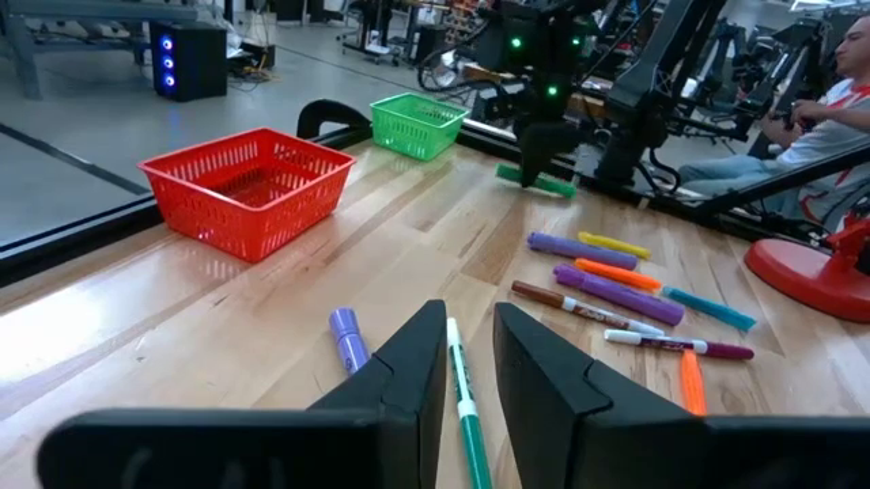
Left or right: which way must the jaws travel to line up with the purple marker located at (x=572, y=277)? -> right
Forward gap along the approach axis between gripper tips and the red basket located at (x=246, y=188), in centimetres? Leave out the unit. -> 34.3
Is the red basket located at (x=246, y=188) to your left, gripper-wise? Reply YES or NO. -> YES
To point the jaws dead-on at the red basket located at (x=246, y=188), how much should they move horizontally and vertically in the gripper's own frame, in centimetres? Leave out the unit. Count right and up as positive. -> (-20.6, -3.8)
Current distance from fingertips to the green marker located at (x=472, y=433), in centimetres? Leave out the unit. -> 16.0
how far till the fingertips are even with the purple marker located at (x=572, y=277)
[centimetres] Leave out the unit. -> 29.1
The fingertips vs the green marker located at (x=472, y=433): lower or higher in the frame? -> higher
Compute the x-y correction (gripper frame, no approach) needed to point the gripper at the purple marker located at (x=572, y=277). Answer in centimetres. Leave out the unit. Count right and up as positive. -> (11.8, -11.4)
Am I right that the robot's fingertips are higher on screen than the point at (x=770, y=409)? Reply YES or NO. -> YES
